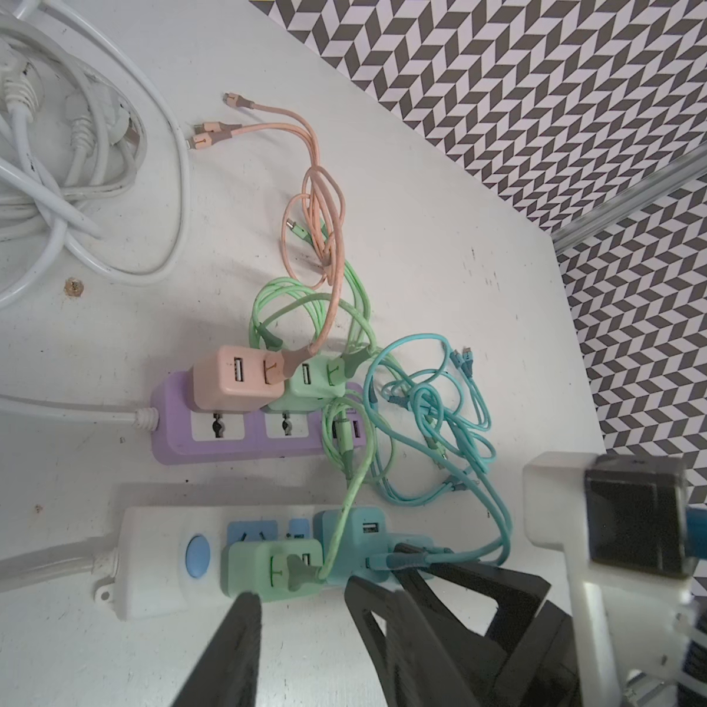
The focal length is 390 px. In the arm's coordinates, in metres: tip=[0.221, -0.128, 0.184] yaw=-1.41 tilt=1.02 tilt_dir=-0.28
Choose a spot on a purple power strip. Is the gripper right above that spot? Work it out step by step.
Purple power strip: at (175, 448)
Where the gripper would land: (151, 594)
Offset right in the image ≈ 0.001 m
Offset up in the image ≈ 0.072 m
Image right, in the arm's axes = (cos(yaw), sin(yaw)) = (cos(-1.41), sin(-1.41)) = (0.160, -0.987)
Image up, in the arm's axes = (-sin(yaw), cos(yaw)) = (0.987, 0.160)
Move = offset right × image right + offset up × image up = 0.001 × (0.160, -0.987) + 0.072 × (0.987, 0.160) = (0.071, 0.011) m
Target = tip + move = (0.221, -0.128) + (0.071, 0.011) = (0.292, -0.117) m
Length of the move = √(0.071² + 0.011²) = 0.072 m
Lined up (within 0.02 m)? 0.072 ≥ 0.02, so no
